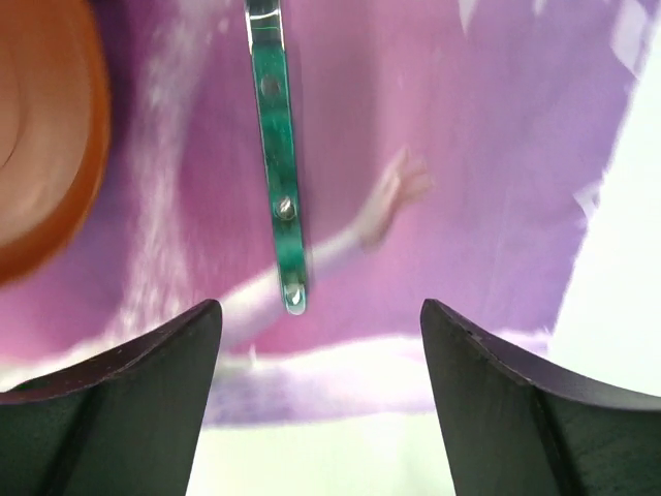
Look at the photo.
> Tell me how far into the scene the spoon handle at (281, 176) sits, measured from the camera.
That's 15.9 cm.
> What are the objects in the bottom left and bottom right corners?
They are the two fingers of the gripper.
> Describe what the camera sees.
A narrow green piece with silver dots and a silver upper end sits over a purple printed surface that shows an outstretched arm and hand. Part of a round orange item is at the left, and two dark gripper fingers reach in from the bottom. Pale areas show along the right and bottom, and the view is somewhat blurry.
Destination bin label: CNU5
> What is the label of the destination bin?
CNU5
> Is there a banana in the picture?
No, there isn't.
